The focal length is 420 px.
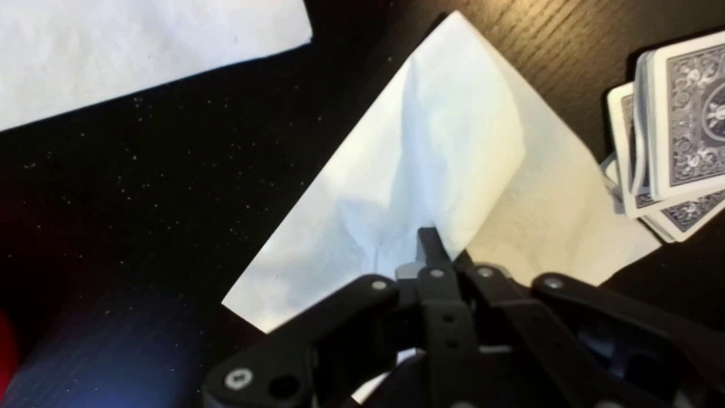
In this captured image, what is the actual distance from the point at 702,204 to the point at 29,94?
0.971 ft

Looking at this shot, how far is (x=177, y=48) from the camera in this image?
15.9 cm

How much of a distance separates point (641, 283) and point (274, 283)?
0.19 meters

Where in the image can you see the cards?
[696, 127]

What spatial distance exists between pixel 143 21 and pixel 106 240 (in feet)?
0.33

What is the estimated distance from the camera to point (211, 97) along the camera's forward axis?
16.9cm

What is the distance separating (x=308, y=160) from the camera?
7.17 inches

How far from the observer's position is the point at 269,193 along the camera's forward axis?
0.616 feet

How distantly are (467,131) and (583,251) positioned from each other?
0.327 feet

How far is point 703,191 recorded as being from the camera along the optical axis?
18.8 cm

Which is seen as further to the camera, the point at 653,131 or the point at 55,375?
the point at 55,375

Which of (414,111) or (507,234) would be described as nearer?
(414,111)

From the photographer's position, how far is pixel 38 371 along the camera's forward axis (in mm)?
224

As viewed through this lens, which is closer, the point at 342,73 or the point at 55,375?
the point at 342,73

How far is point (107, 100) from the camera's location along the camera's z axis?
0.545ft

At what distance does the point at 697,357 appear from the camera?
91 mm

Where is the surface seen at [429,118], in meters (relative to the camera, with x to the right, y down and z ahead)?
(0.025, -0.035, 0.162)

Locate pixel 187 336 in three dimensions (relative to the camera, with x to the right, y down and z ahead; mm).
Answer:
(-94, 68, 220)
